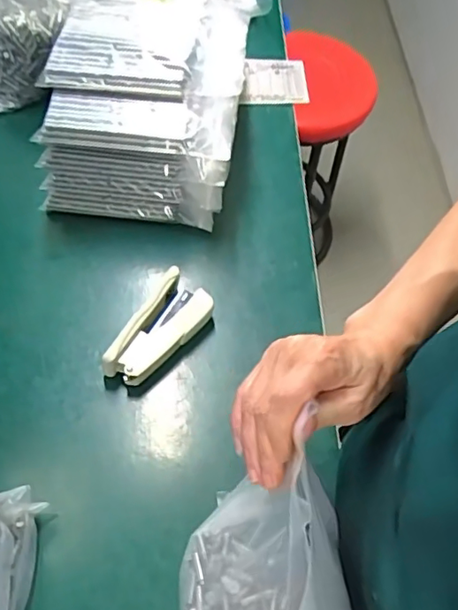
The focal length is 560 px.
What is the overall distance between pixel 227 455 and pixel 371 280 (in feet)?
4.642

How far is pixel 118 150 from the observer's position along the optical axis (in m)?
0.566

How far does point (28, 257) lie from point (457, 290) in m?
0.425

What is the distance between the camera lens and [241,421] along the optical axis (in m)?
0.331

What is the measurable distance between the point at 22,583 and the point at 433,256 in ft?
1.209

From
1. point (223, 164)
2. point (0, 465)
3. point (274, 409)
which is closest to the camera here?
point (274, 409)

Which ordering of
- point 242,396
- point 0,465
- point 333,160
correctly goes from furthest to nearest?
1. point 333,160
2. point 0,465
3. point 242,396

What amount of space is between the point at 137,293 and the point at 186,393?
124mm

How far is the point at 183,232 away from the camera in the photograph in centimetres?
62.4

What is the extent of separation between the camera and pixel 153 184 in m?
0.596

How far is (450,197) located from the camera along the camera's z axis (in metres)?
1.949

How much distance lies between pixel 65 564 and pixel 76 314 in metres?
0.240

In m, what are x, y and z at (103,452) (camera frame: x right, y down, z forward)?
(-0.111, 0.131, 0.479)

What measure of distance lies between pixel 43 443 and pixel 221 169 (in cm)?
32.0

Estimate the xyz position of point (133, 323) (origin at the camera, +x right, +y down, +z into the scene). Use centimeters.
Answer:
(-8.9, 1.8, 51.7)

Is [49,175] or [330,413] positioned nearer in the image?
[330,413]

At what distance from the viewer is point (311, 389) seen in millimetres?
295

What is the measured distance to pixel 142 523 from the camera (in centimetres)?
44.2

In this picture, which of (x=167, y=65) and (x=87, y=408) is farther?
(x=167, y=65)

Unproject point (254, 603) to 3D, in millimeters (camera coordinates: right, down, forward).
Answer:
(15, 182, 324)

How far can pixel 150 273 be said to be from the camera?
587 millimetres

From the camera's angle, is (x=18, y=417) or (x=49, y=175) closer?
(x=18, y=417)

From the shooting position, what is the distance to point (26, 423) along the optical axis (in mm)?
486
